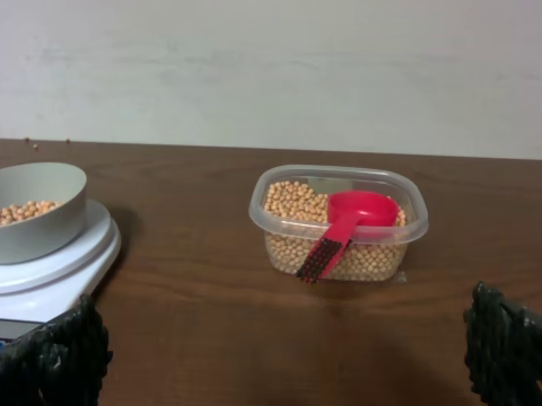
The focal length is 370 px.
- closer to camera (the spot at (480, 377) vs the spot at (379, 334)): The spot at (480, 377)
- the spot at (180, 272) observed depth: 35.8 centimeters
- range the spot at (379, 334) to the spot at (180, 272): 19.2 centimeters
